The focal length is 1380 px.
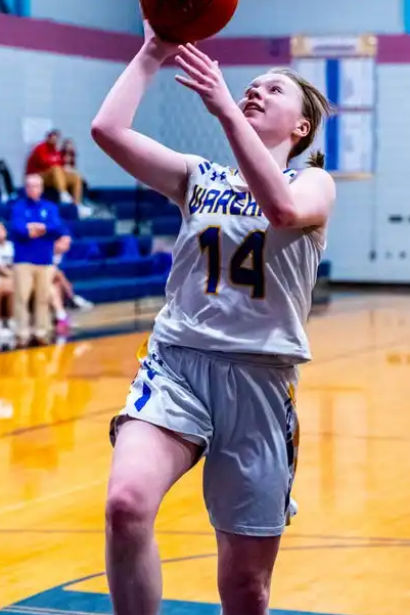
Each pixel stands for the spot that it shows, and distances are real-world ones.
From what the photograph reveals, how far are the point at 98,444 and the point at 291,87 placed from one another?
467 cm

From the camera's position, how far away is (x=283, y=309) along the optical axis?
11.8ft

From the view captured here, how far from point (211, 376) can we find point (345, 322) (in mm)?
12298

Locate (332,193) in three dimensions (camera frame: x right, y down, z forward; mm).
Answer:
(337, -300, 3630)

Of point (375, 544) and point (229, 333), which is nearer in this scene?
point (229, 333)

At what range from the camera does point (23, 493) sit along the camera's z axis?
22.2 ft

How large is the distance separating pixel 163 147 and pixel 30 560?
2.41 meters

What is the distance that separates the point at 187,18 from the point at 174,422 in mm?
1080

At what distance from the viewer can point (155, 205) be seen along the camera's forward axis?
2051 cm

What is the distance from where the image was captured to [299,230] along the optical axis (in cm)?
360

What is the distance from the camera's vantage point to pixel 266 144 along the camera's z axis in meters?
3.73

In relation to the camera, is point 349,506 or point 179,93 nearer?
point 349,506

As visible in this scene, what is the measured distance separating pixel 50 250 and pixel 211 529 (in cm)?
813

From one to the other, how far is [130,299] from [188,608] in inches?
488

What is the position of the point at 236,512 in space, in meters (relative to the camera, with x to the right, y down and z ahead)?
(0.08, 0.52, 3.50)

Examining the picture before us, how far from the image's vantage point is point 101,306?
1680 cm

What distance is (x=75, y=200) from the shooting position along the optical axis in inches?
726

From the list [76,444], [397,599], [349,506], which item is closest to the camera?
[397,599]

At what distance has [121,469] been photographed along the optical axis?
3.28 meters

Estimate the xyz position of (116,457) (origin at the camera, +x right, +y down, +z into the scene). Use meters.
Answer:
(-0.22, 0.37, 3.35)

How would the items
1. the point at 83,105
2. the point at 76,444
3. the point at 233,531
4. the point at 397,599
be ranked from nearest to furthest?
1. the point at 233,531
2. the point at 397,599
3. the point at 76,444
4. the point at 83,105

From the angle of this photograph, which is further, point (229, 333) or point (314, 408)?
point (314, 408)

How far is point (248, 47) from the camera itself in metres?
21.7
